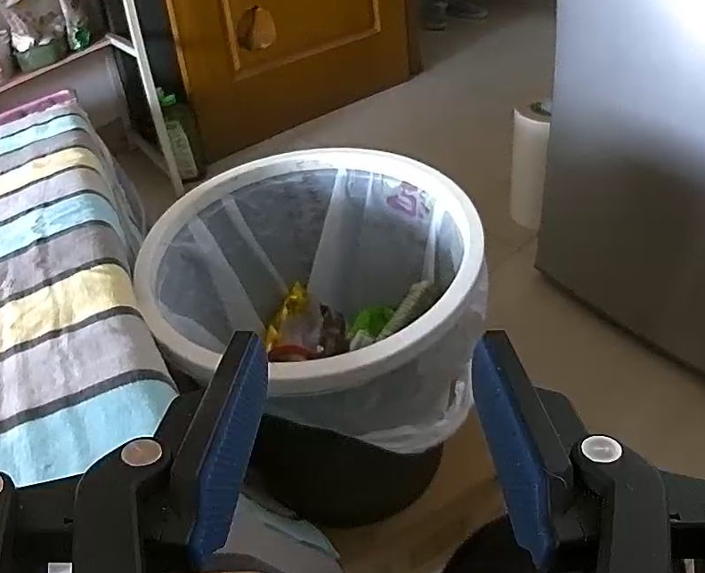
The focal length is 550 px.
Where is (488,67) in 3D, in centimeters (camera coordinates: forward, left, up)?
(183.4, -49.4, 78.5)

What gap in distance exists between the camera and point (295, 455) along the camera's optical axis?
1.217 ft

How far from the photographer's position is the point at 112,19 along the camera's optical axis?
1.246 m

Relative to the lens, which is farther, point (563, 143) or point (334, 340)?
point (563, 143)

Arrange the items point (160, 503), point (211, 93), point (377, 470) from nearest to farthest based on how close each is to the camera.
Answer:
point (160, 503)
point (377, 470)
point (211, 93)

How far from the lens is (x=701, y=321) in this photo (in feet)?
2.297

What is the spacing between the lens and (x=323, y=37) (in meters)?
1.482

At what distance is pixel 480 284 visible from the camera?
335 mm

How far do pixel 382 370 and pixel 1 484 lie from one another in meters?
0.237

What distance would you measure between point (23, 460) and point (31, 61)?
1322mm

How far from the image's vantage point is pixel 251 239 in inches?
18.77

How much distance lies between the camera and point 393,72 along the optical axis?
1.698 m

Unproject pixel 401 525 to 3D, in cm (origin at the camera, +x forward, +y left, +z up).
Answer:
(66.3, -6.1, -31.1)

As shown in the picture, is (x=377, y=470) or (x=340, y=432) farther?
(x=377, y=470)

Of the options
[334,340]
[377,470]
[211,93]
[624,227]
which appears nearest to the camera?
[377,470]

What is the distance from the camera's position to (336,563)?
1.161 feet

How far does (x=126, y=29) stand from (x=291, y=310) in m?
1.115

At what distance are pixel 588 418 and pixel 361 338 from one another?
19.24 inches

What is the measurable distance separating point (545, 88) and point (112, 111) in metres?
1.380

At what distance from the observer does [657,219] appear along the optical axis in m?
0.685

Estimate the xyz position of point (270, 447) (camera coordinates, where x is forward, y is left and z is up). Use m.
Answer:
(0.373, 0.057, -0.114)

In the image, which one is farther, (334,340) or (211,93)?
(211,93)

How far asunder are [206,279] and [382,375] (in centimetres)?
19.9
